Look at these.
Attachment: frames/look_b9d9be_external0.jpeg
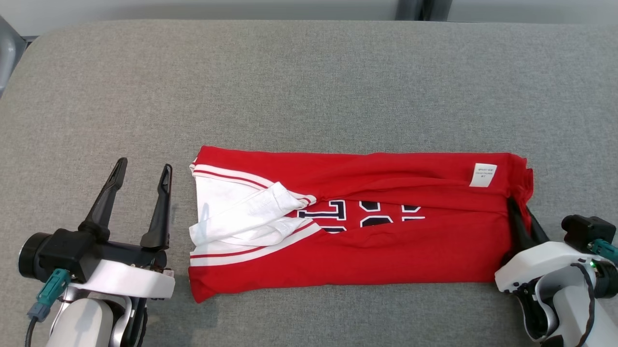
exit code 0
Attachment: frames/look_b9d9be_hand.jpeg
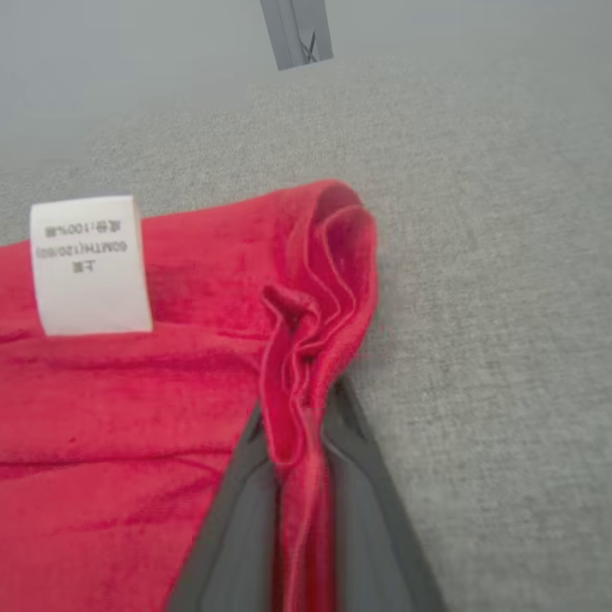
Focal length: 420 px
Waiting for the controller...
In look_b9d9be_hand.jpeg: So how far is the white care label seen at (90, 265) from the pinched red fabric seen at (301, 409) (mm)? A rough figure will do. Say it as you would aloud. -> sixty-two millimetres
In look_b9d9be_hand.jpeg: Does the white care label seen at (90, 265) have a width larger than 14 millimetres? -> yes
